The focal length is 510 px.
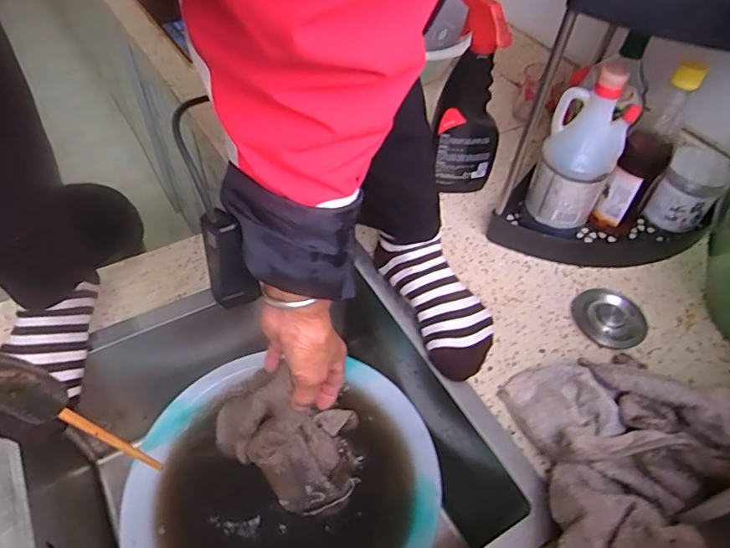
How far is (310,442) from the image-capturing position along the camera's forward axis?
1.929 feet

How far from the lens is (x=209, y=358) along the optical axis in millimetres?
688

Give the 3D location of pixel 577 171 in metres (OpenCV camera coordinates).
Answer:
(0.242, -0.117, 0.575)

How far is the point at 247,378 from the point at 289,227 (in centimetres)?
37.6

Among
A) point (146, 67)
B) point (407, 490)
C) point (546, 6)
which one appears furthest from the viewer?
point (146, 67)

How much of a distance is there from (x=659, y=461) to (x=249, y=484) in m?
0.421

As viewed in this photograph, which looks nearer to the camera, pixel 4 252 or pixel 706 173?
pixel 4 252

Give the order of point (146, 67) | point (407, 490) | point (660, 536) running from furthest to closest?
point (146, 67)
point (407, 490)
point (660, 536)

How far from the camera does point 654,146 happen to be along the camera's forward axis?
549mm

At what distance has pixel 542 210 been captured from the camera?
24.83 inches

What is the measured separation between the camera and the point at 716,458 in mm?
415

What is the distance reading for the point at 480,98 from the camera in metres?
0.613

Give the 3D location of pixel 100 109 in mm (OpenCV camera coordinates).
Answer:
(-913, -569, 1793)

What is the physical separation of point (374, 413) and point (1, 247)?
41.9cm

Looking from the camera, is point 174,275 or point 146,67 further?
point 146,67

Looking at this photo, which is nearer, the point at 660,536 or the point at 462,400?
the point at 660,536

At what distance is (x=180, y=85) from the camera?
2.942 ft

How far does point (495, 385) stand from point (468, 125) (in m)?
0.325

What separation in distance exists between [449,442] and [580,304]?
0.721ft

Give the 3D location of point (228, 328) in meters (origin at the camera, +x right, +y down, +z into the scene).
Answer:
(-0.182, 0.072, 0.684)

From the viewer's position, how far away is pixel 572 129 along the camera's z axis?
22.14 inches

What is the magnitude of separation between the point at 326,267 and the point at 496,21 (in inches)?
14.11

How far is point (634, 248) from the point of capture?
0.659m
